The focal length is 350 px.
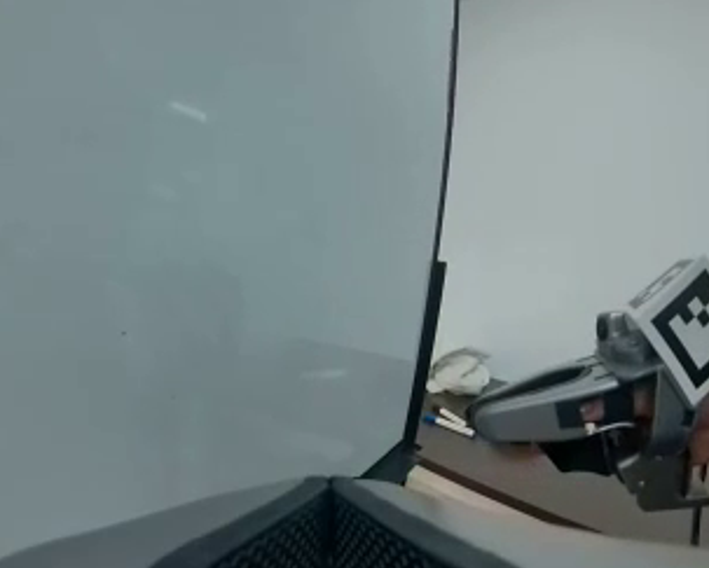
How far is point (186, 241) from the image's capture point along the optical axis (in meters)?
0.19

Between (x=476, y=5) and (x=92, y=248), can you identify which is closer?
(x=92, y=248)

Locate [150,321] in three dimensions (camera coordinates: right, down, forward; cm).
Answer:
(-11.1, 2.0, 17.3)

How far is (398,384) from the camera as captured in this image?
0.53 metres

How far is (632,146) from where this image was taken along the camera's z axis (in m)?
1.10

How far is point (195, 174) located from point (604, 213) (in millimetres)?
1414

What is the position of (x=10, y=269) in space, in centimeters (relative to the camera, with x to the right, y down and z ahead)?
(-14.2, -0.8, 10.8)

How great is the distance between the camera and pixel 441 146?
545 mm

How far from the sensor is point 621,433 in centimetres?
20.3

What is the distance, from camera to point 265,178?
9.34 inches

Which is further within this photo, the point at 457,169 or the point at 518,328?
the point at 457,169

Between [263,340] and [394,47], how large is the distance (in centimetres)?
36.2

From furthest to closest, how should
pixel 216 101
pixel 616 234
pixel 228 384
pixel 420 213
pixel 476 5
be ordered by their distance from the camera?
1. pixel 476 5
2. pixel 616 234
3. pixel 420 213
4. pixel 228 384
5. pixel 216 101

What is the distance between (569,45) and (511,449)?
1.55m

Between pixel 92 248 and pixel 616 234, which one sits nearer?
pixel 92 248

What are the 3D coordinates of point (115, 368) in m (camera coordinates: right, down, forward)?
(-0.123, 0.043, 0.156)

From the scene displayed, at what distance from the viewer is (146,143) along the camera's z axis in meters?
0.16

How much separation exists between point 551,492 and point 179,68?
0.87 meters

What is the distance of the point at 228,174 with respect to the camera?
209 millimetres

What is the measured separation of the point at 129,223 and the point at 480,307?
1405 millimetres

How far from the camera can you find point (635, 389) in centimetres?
18.8

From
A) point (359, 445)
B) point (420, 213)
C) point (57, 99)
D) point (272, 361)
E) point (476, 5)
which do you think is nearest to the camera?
point (57, 99)

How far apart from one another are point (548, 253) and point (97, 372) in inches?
56.30
